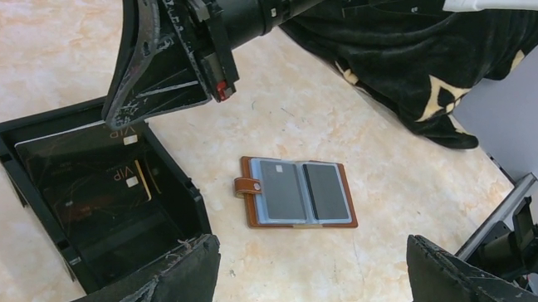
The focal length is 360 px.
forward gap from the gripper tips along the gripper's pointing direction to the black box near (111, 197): 0.15 meters
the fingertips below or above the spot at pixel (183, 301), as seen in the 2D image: above
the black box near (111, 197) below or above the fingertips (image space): above
